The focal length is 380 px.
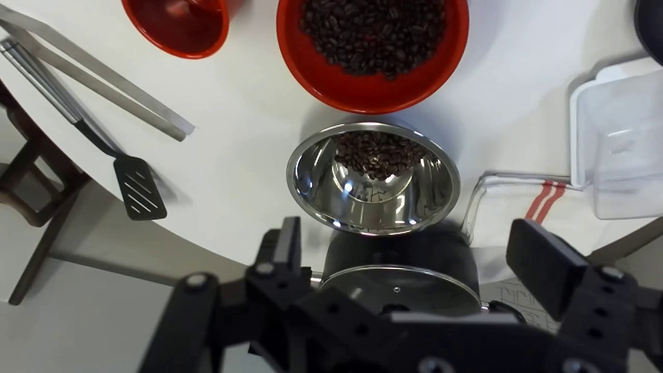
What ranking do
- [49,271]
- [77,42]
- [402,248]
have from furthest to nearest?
[49,271] → [402,248] → [77,42]

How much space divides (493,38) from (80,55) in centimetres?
47.7

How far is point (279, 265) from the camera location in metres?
0.118

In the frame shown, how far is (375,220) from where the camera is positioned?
55.3 centimetres

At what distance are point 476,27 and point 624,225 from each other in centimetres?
39.1

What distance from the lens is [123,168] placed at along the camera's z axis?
61.4 cm

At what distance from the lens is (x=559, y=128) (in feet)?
1.454

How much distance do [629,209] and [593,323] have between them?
0.528 meters

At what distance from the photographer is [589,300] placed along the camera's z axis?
3.79 inches

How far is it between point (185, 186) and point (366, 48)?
0.407m

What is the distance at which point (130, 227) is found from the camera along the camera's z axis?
1.519 meters

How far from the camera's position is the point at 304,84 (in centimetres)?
38.3

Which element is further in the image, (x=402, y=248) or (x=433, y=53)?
(x=402, y=248)

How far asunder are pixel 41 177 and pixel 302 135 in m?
1.135

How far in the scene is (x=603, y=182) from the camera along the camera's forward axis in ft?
1.575

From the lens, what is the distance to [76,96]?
522mm

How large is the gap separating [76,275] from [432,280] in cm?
137.4

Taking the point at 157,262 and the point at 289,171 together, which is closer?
the point at 289,171

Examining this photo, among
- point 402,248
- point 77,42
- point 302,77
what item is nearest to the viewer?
point 302,77

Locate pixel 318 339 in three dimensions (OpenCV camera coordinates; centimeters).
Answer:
(-0.3, 3.6, 8.9)

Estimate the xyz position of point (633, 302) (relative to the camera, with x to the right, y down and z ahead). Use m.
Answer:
(0.083, 0.032, 0.104)

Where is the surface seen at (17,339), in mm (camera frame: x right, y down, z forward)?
(-1030, 504, 1251)

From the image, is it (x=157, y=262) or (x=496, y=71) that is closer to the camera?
(x=496, y=71)
